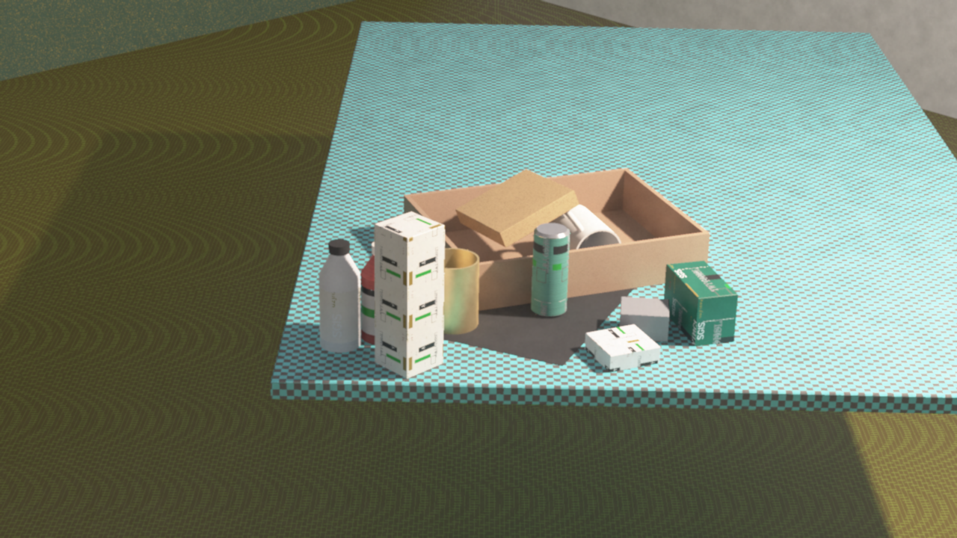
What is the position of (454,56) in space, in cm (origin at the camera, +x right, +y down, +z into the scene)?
(-5.1, -46.1, 378.5)

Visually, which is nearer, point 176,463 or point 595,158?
point 595,158

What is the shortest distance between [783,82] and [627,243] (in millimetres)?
1133

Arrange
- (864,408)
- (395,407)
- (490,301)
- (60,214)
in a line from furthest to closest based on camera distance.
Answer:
1. (60,214)
2. (395,407)
3. (490,301)
4. (864,408)

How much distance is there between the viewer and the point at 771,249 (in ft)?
9.35

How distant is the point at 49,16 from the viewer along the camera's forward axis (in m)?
5.74

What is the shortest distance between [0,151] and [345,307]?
9.592 ft

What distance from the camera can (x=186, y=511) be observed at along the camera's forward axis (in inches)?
131.04

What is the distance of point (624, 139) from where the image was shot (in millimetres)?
3322

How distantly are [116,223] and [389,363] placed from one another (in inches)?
92.36

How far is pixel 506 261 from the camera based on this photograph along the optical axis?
2.60m

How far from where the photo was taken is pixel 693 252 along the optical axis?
2.71 m

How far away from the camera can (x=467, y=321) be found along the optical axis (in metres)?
2.54

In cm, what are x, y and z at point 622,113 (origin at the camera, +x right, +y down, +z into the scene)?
(28.5, -30.9, 346.1)

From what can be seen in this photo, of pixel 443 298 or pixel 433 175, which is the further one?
pixel 433 175

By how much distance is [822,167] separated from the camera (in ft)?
10.52

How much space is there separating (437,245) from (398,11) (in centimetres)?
426.4
